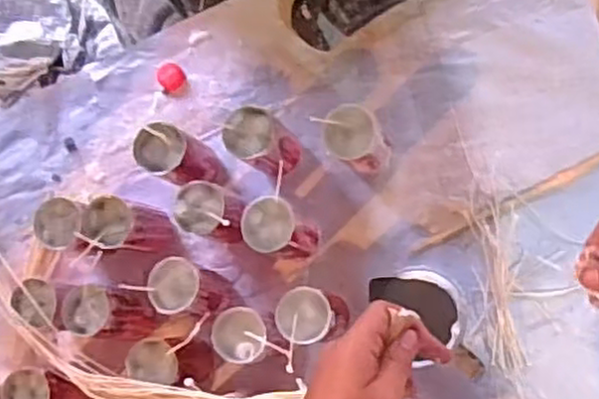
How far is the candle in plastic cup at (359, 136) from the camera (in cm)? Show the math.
Edges: (359, 106), (359, 174)
Physical size: about 6.7 cm
Size in the image = 174 - 106 = 68 px
Focal length: about 710 px
Distance from the camera = focal length * physical size / size in the image = 710 * 6.7 / 68 = 70.0 cm
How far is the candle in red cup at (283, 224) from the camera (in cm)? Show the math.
Edges: (241, 234), (320, 234)
Physical size: about 7.8 cm
Size in the image = 320 - 241 = 79 px
Distance from the camera = focal length * physical size / size in the image = 710 * 7.8 / 79 = 70.1 cm
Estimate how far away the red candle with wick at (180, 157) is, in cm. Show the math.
Edges: (135, 137), (229, 179)
Physical size: about 10.5 cm
Size in the image = sqrt((229 - 135)^2 + (179 - 137)^2) = 103 px
Distance from the camera = focal length * physical size / size in the image = 710 * 10.5 / 103 = 72.4 cm
